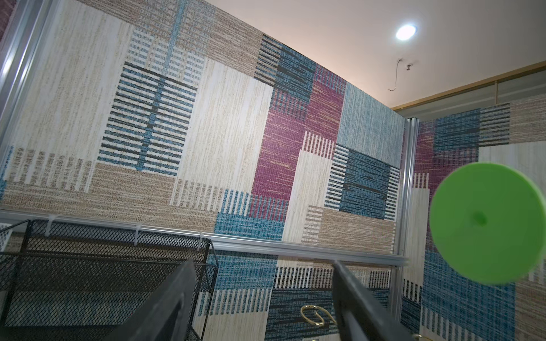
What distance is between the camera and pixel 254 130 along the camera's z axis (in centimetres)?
54.5

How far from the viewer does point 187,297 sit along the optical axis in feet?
0.287

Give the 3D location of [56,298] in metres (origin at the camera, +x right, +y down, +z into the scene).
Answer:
(-0.400, 0.240, 0.368)

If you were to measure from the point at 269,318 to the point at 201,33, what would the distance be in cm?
76.9

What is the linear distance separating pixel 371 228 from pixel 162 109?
2.724ft

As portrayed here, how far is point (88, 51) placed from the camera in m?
0.397

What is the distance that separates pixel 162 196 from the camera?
451 millimetres

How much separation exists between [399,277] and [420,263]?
0.100m

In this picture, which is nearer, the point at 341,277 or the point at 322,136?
the point at 341,277

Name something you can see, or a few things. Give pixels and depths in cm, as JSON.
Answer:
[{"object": "gold scroll", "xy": [312, 314], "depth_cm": 63.7}]

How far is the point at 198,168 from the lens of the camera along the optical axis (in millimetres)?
484

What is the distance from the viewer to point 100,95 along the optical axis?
40.3cm

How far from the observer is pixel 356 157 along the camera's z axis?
0.731 meters

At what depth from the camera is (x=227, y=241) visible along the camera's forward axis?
1.559 feet

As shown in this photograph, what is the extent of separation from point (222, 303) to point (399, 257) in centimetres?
68.6

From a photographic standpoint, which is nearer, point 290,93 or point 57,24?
point 57,24

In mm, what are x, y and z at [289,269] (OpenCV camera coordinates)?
(81, 307, 604)

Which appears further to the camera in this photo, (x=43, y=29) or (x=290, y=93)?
(x=290, y=93)
